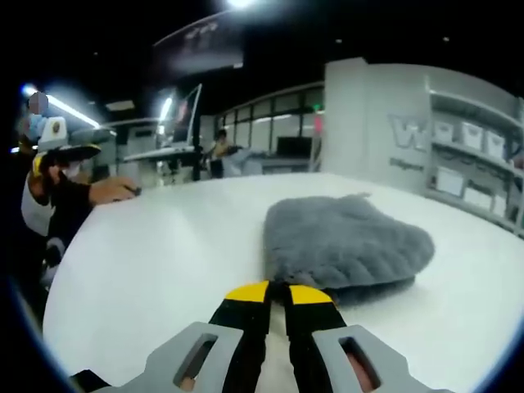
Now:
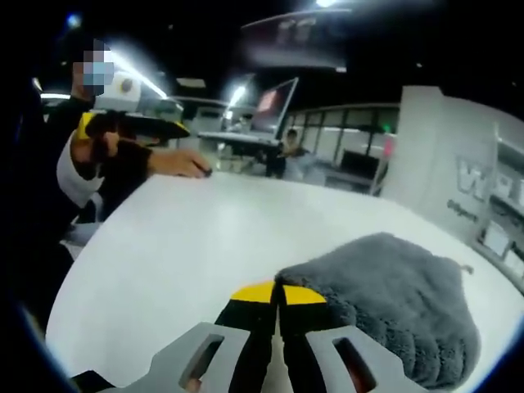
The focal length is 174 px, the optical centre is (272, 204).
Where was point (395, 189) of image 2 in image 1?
[333, 161]
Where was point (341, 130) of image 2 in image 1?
[272, 119]
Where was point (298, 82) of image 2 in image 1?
[202, 87]
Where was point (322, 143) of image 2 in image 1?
[255, 136]
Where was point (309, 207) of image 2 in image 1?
[225, 197]
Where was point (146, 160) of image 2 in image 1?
[87, 196]
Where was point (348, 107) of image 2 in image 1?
[274, 95]
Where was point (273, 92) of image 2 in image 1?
[186, 100]
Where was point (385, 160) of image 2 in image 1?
[318, 136]
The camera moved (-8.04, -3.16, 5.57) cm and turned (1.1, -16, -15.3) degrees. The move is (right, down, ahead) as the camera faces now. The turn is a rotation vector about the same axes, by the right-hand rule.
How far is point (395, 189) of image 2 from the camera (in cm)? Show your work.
Match in image 1: (333, 161)
Lens distortion: too large to triangulate
Depth: about 209.1 cm
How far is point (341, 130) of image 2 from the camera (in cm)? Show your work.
Match in image 1: (272, 119)
Lens distortion: too large to triangulate
Depth: about 388.4 cm
